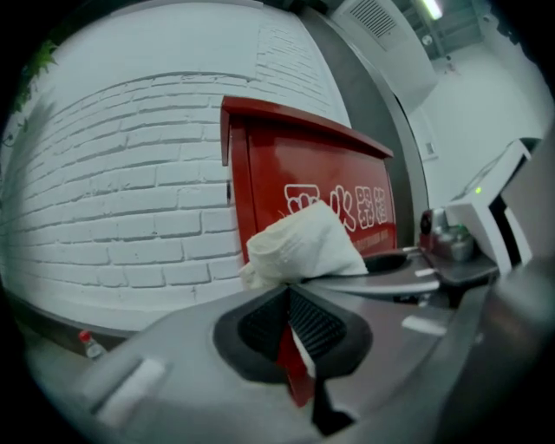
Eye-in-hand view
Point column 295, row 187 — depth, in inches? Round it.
5 inches.
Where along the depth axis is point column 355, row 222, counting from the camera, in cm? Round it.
18 centimetres.
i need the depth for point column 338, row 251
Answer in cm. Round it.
9 centimetres.
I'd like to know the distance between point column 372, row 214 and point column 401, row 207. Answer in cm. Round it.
33 centimetres.
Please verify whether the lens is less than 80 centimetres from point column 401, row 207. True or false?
True.
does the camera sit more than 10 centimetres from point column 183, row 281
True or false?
True.
